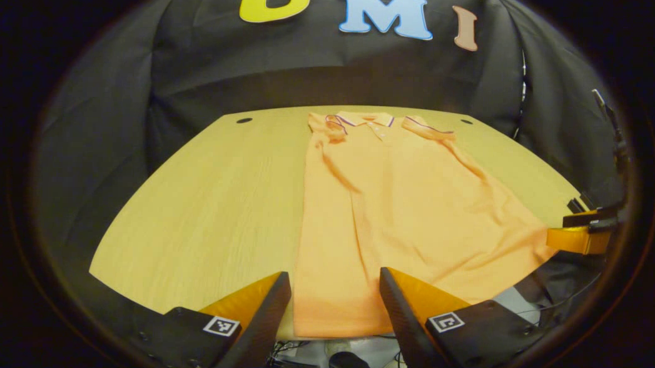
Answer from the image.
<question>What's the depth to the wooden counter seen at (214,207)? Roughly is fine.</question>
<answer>~25 cm</answer>
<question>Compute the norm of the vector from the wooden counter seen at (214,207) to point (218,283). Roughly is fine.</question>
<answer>~13 cm</answer>
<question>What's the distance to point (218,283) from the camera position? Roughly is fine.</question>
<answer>~16 cm</answer>
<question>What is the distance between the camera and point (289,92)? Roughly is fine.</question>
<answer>~73 cm</answer>
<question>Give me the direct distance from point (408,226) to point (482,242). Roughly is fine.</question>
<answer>~11 cm</answer>
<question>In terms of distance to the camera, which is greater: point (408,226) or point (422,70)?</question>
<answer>Point (422,70)</answer>
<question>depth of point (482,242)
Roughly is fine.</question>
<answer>~19 cm</answer>
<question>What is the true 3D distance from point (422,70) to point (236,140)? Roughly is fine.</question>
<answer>~79 cm</answer>
